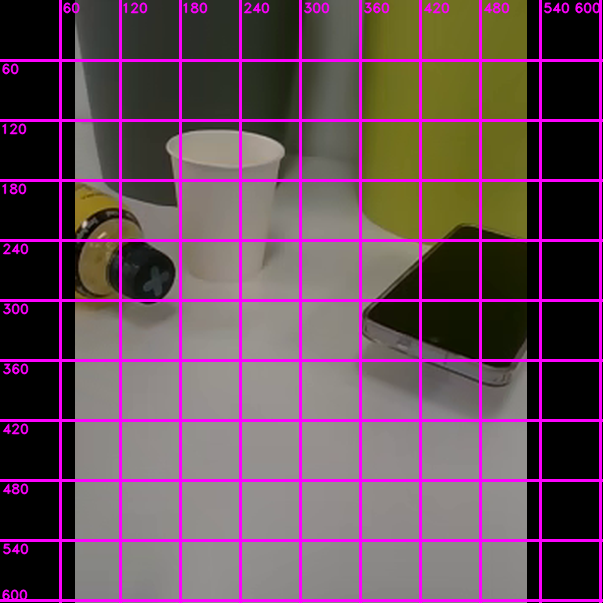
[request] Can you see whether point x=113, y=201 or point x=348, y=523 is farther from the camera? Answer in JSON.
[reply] {"answer": "point x=113, y=201"}
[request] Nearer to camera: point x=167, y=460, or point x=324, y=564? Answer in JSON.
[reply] {"answer": "point x=324, y=564"}
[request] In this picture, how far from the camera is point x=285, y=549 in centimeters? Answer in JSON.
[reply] {"answer_cm": 25}
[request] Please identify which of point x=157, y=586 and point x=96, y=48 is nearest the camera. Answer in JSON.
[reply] {"answer": "point x=157, y=586"}
